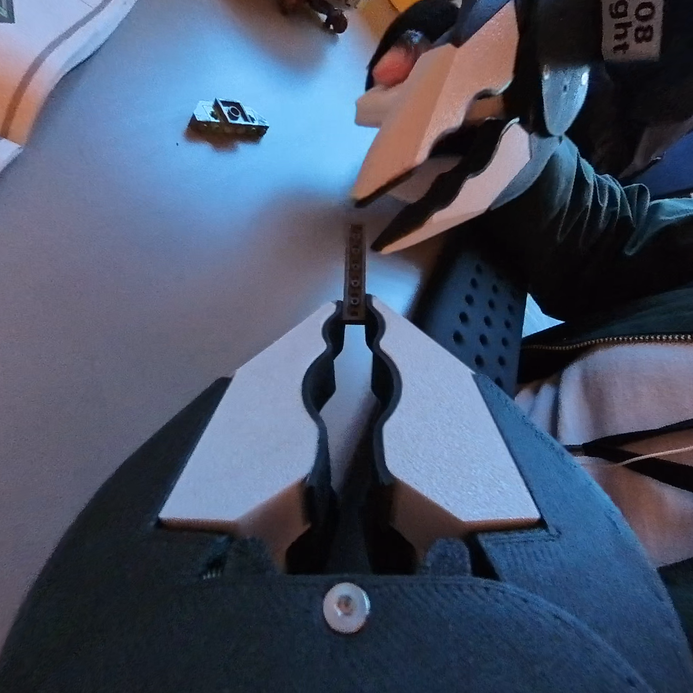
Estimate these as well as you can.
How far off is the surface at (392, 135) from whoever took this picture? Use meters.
0.140 meters
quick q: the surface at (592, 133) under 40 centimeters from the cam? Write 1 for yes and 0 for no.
0
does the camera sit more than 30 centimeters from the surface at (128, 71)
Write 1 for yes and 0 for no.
0
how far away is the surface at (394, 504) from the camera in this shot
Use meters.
0.072 meters
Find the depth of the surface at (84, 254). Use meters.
0.152 meters
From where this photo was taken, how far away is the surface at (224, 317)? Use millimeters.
180 millimeters
